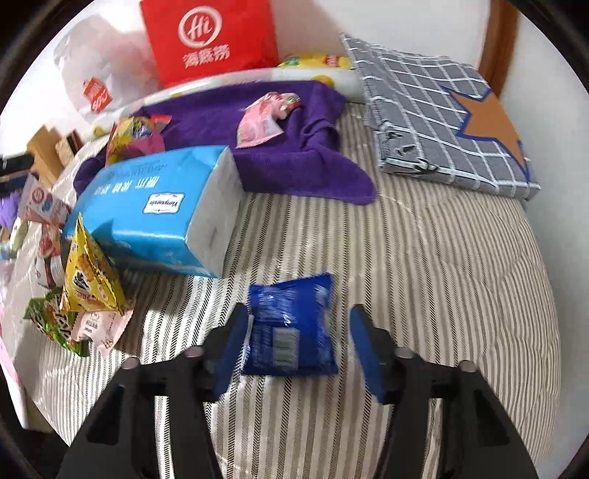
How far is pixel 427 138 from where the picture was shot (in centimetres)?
18.5

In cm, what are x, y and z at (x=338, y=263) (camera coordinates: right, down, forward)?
(2.8, 0.9, 15.8)

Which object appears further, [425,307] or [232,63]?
[232,63]

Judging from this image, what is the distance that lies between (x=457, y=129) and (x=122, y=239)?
1.183 feet

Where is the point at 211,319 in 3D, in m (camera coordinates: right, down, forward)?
(-0.058, 0.046, 0.139)

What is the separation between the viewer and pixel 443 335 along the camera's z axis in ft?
0.417

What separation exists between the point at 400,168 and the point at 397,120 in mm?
55

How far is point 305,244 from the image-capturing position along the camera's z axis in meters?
0.166

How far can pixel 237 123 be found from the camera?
25.2 centimetres

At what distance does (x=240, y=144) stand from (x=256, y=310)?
0.614 feet

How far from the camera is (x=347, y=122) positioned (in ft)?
0.852

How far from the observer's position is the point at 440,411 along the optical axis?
100 mm

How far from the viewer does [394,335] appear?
0.131 meters

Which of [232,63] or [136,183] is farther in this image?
[232,63]

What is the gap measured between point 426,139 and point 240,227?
7.85 inches

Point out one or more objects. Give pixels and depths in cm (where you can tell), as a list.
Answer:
- yellow bag (92,280)
- blue packet (291,328): 11.2 cm

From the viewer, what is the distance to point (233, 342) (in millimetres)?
88

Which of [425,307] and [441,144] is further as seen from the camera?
[441,144]
